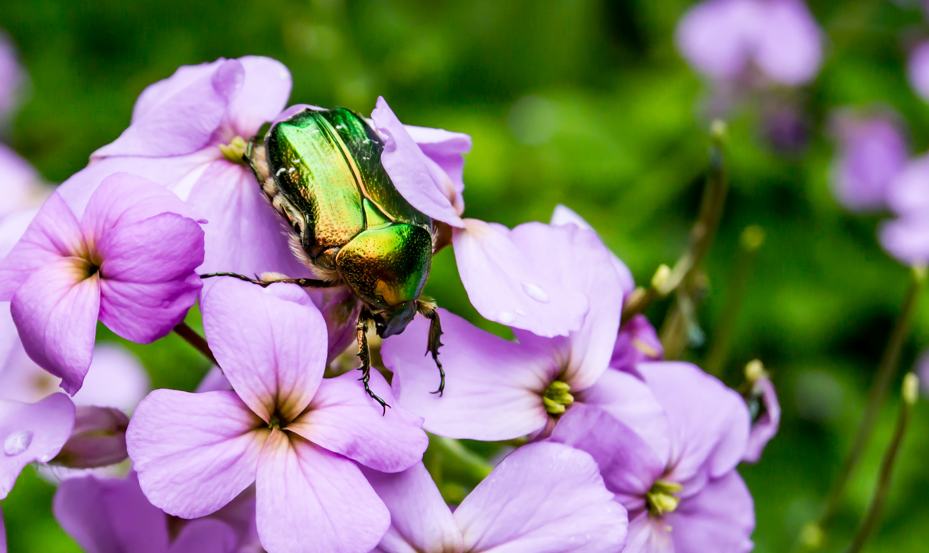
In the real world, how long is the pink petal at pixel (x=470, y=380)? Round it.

0.01 meters

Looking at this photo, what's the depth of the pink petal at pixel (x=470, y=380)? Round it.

0.08 meters

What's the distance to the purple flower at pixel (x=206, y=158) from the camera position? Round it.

0.09 meters

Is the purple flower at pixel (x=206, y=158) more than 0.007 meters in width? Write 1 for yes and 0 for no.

1

